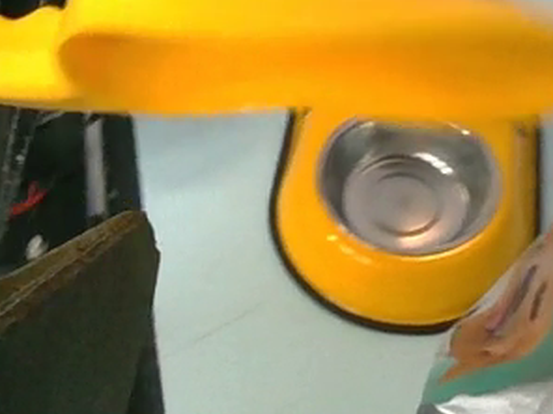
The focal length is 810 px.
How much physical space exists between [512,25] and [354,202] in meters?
0.52

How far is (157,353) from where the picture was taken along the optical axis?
58.4cm

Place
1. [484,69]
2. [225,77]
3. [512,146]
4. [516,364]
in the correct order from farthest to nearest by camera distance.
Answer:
[512,146]
[516,364]
[225,77]
[484,69]

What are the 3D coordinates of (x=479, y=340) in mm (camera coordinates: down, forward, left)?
(53, 319, -82)

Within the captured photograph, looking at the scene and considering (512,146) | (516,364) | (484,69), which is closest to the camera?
(484,69)

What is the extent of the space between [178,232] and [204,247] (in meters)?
0.03

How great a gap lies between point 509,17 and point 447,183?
532 mm

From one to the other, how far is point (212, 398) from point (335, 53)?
466mm

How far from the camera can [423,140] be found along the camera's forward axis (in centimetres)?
64.2

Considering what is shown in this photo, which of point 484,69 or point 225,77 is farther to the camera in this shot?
point 225,77

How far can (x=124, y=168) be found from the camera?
0.67 metres

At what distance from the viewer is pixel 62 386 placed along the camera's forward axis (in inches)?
4.48

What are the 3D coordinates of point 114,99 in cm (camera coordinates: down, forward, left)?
(-2.2, 16.6, 3.2)

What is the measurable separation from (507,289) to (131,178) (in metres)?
0.40

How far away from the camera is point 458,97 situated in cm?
12.1

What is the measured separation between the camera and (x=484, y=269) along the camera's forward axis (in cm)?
57.4

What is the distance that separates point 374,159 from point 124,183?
0.20 metres

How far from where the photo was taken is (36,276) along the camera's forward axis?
114 millimetres

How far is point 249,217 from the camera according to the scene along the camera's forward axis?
641 mm

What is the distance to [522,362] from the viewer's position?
0.26 meters

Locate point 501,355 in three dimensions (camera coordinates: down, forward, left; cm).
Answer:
(5.2, 27.9, -7.9)

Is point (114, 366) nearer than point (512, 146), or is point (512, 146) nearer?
point (114, 366)
